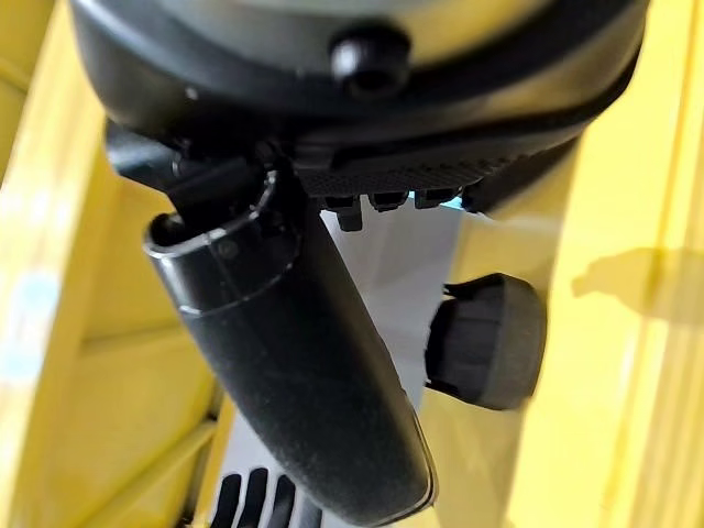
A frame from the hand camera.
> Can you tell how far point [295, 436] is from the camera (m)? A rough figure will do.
0.08 meters
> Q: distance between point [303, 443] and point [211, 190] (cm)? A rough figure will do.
6 centimeters
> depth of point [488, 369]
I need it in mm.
289 millimeters
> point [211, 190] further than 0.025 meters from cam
yes
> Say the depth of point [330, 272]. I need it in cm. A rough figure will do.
7 centimeters
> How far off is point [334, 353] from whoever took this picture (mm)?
73 millimeters
